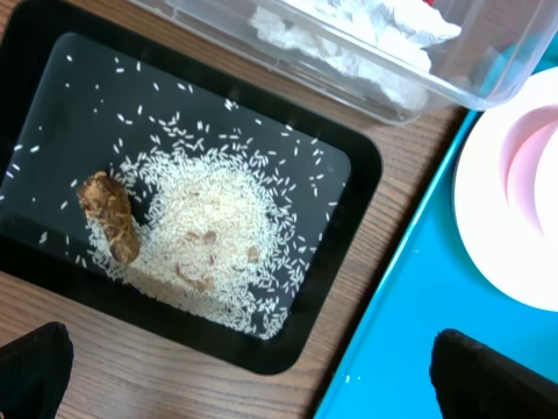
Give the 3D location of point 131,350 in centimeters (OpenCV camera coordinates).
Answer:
(-12.1, 11.6, 30.1)

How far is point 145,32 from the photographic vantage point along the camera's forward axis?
0.277m

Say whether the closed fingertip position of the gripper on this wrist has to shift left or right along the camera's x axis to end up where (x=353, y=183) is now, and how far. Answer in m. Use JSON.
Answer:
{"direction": "right", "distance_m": 0.065}

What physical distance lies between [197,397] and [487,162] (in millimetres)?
299

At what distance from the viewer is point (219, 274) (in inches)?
11.62

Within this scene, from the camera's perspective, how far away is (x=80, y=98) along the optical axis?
0.275 meters

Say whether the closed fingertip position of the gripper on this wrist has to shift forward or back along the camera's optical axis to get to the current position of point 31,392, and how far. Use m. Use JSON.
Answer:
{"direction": "back", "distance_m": 0.018}

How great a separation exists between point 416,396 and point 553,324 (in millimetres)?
130

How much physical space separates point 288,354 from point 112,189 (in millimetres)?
180

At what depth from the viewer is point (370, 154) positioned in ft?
0.892

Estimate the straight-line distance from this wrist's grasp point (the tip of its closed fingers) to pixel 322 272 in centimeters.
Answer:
20.4

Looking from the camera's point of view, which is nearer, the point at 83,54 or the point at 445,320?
the point at 83,54

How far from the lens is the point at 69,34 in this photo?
10.59 inches

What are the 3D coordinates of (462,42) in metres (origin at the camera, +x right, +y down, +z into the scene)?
(0.124, -0.114, 0.265)

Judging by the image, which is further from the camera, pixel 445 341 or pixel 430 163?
pixel 430 163

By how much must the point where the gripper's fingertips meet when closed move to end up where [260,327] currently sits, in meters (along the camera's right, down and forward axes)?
(-0.008, 0.062, 0.211)

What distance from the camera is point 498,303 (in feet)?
1.064

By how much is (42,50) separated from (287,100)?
0.183 metres

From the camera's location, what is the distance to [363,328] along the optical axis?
12.13 inches

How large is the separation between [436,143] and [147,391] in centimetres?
31.1

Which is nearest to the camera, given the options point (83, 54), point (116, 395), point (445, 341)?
point (445, 341)

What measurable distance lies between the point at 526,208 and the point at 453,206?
46 mm

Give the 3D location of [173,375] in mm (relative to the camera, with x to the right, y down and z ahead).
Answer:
(-87, 137, 306)

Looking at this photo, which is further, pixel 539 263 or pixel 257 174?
pixel 539 263

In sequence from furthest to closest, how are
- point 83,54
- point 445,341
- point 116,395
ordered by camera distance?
point 116,395, point 83,54, point 445,341

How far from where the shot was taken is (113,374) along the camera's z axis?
0.989 feet

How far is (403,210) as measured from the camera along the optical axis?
0.311 meters
